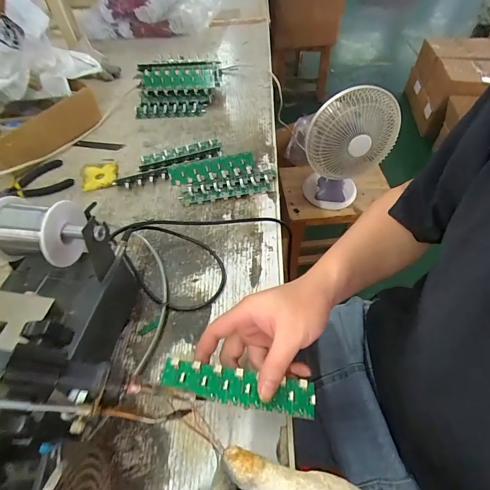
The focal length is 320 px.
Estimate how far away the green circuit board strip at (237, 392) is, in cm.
28.9
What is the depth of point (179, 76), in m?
0.608
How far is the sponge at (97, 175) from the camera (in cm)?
54.2
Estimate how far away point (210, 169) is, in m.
0.506
